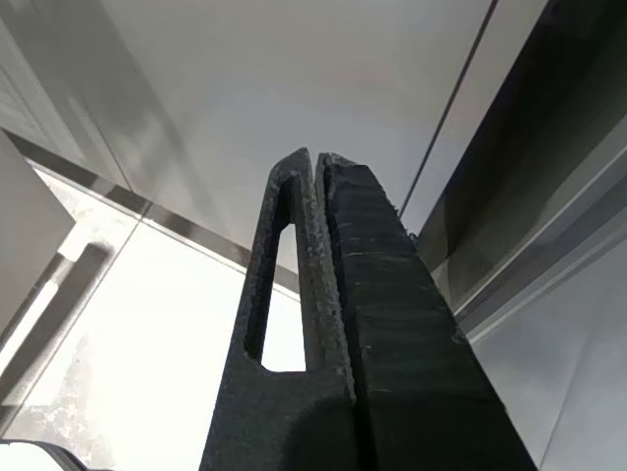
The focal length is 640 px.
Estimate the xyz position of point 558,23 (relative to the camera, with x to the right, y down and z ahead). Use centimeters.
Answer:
(11.0, -9.7, 29.0)

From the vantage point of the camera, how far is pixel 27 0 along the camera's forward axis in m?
0.47

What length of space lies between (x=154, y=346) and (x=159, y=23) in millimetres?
496

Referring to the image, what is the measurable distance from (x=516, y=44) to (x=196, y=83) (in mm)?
251

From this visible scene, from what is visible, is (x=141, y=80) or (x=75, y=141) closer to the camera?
(x=141, y=80)

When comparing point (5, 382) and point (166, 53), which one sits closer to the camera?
point (166, 53)

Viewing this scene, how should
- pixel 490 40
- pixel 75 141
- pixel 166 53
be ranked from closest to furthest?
pixel 490 40
pixel 166 53
pixel 75 141

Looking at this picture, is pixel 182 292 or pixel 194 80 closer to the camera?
pixel 194 80

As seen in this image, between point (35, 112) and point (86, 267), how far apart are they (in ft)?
0.84

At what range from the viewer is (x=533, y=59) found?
0.32m

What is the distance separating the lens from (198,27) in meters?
0.40

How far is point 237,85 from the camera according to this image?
44.8cm

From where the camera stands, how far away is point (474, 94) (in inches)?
13.79

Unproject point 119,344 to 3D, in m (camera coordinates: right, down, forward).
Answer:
(-0.255, 0.141, 0.812)

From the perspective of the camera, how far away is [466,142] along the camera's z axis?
395 millimetres

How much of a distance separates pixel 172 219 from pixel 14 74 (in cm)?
31.9

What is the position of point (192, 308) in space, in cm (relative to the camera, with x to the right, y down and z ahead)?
(-16.2, 9.5, 82.7)

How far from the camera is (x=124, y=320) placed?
0.83 meters

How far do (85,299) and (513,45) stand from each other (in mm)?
696

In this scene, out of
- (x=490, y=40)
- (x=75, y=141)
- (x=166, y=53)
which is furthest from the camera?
(x=75, y=141)

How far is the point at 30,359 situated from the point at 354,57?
2.147 feet

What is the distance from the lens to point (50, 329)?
2.713 feet

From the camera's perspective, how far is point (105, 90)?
554mm
